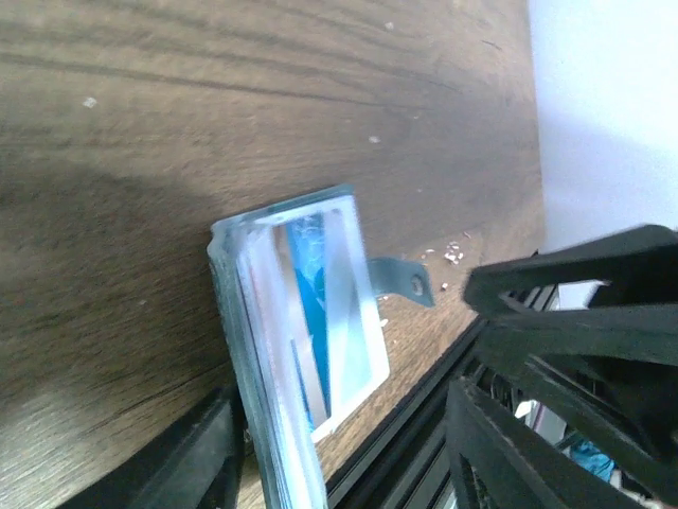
1. what depth is the surface at (82, 142) at
A) 4 inches
B) 2 inches
C) 1 inch
A
2. What's the distance from my viewpoint to the surface at (308, 123)?
A) 8 inches
B) 11 inches
A
3. I want to know how far the surface at (308, 123) is from the surface at (119, 264).
A) 8 inches
B) 16 inches
C) 4 inches
D) 30 inches
C
4. In terms of depth, which comes first from the camera: the surface at (119, 264) or the surface at (456, 153)?
A) the surface at (456, 153)
B) the surface at (119, 264)
B
